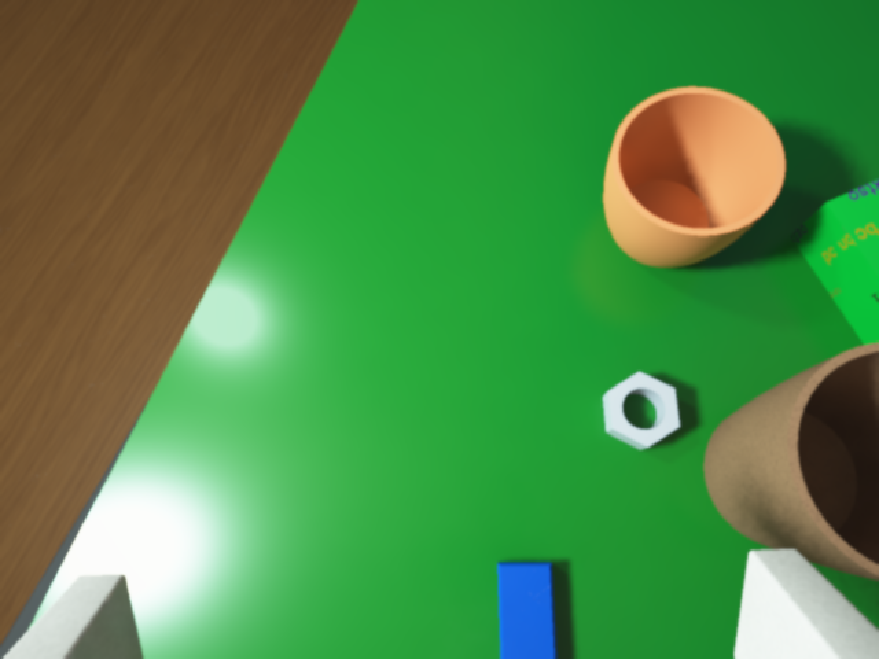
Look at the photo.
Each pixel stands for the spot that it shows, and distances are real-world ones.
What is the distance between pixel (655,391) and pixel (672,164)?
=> ~0.127m.
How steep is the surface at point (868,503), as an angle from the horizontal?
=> ~85 degrees.
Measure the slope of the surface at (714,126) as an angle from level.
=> ~87 degrees.
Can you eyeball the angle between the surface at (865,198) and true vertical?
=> ~90 degrees.
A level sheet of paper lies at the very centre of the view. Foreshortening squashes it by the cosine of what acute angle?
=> ~17 degrees.
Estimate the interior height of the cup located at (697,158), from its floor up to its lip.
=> ~0.063m.
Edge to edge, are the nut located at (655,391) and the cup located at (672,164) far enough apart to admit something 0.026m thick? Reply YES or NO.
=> YES.
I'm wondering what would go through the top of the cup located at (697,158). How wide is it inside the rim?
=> ~0.069m.
